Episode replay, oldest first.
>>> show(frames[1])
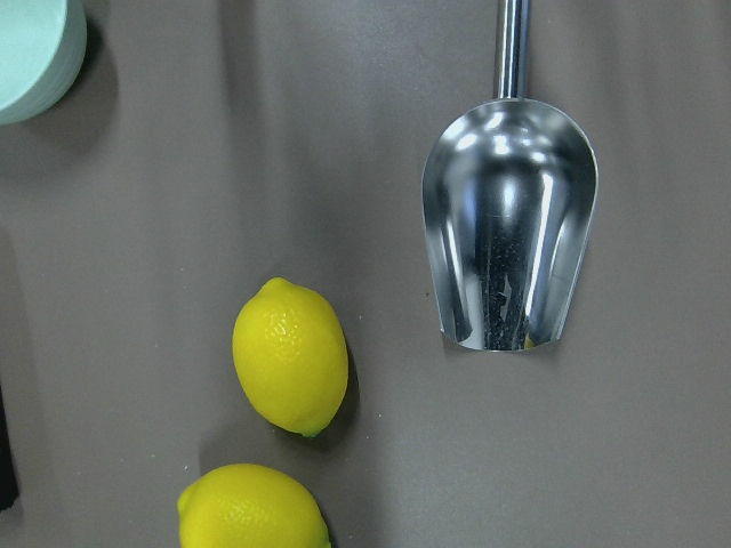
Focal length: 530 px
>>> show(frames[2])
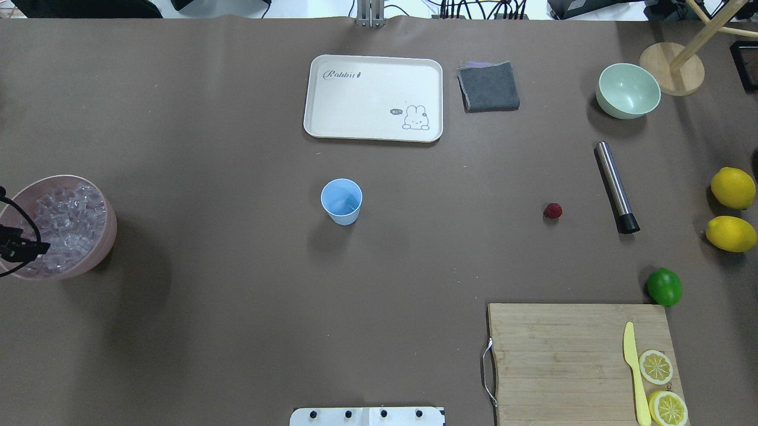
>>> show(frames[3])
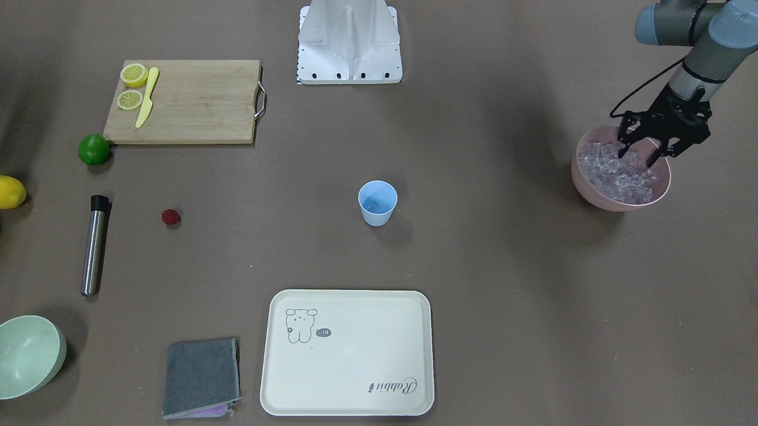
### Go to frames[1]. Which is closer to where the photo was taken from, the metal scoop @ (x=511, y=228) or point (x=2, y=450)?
metal scoop @ (x=511, y=228)

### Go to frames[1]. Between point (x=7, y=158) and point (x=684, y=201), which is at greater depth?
point (x=7, y=158)

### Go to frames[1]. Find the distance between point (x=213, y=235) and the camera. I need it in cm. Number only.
35.8

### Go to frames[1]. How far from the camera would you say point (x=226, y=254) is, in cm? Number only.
35.6

